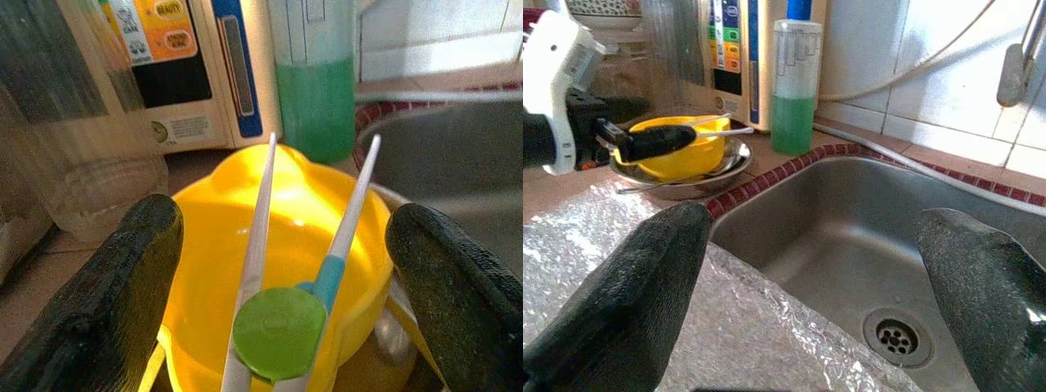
The distance between the camera and the point at 797,251 comes out to 507 mm.
Of the steel dish at 727,159 and the point at 576,277, the one farther from the camera is the steel dish at 727,159.
Seen from the camera, the point at 600,161 lies at a depth of 270 mm.
The real-world distance between the steel dish at 727,159 and the point at 600,161 is approximately 156 mm.
In camera coordinates, the point at 748,22 has a depth of 437 mm.
In this image, the depth of the point at 627,170 is roughly 351 mm.
Relative to the camera, the point at 532,252 sits at a depth of 257 mm.
The distance between the lens and the point at 1012,197 is 407 mm.
